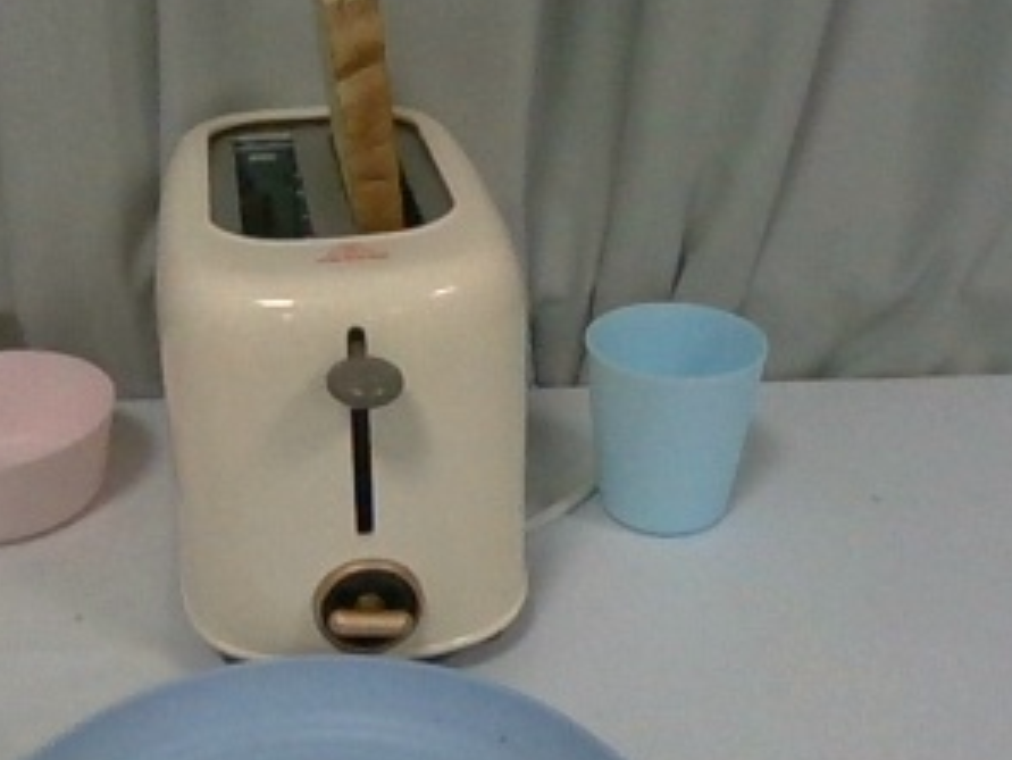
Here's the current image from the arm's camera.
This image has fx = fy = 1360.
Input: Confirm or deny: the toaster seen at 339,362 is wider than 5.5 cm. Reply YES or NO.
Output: YES.
